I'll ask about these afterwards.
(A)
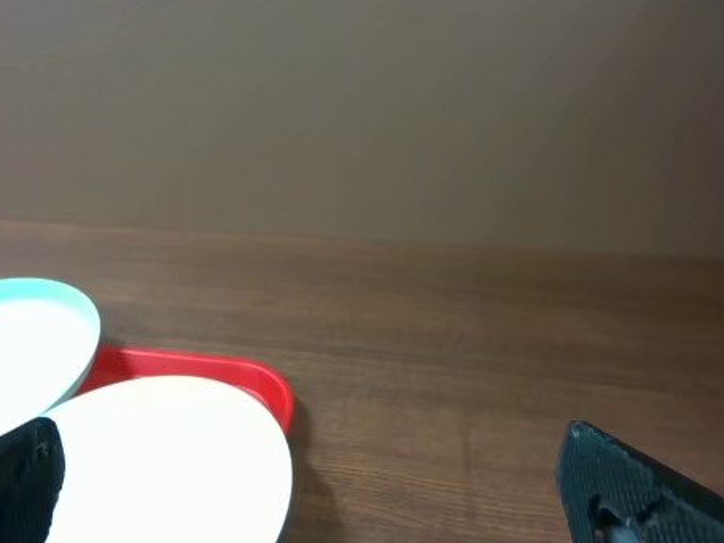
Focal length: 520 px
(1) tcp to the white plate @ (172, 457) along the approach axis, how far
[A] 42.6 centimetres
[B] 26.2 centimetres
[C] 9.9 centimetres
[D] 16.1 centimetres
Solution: D
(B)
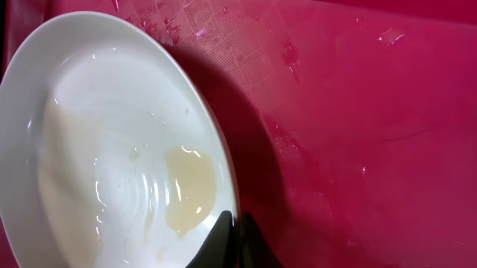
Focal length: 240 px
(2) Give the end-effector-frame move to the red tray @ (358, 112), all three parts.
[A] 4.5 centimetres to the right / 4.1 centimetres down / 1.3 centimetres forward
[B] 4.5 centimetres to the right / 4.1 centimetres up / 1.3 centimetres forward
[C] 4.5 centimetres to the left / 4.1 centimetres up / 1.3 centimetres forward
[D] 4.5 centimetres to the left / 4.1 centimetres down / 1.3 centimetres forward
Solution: B
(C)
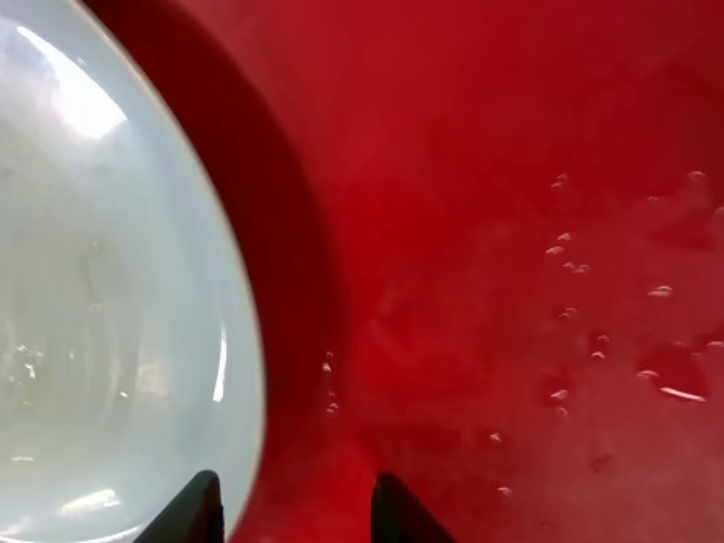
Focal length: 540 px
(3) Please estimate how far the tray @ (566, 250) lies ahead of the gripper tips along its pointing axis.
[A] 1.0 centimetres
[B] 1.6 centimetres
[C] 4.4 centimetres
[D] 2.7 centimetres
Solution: D
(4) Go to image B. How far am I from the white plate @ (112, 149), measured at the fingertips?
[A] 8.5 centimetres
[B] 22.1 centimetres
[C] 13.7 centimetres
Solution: A
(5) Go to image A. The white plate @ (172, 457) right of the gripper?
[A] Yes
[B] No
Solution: B
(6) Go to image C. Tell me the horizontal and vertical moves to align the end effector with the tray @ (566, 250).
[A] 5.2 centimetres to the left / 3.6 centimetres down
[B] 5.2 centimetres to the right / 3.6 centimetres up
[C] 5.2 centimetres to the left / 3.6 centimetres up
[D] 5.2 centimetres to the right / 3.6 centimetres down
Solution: B
